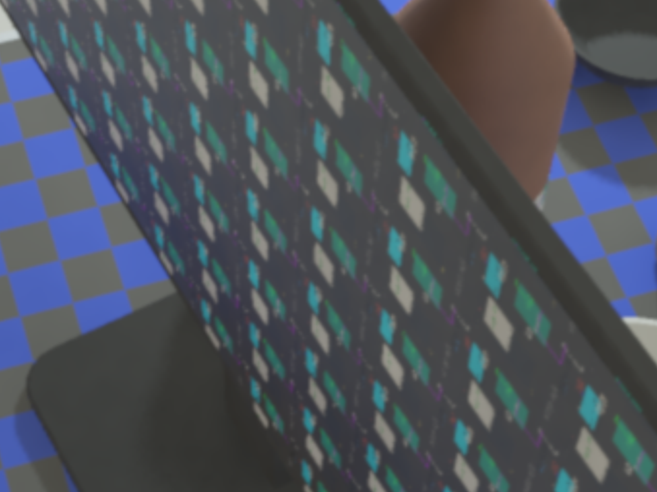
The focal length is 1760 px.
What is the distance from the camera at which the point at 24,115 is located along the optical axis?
108.0 centimetres

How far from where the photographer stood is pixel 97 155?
937 mm

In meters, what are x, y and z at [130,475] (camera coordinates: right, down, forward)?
(-0.105, 0.122, 0.934)

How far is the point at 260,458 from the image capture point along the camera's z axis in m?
0.929

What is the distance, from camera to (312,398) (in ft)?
2.453

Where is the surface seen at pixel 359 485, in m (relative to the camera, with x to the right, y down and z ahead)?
(0.013, 0.101, 0.738)

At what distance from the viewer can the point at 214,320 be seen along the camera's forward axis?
851mm

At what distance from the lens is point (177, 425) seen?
3.122ft

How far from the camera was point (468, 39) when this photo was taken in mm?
772

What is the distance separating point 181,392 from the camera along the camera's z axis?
3.160 ft

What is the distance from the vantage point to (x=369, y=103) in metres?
0.548
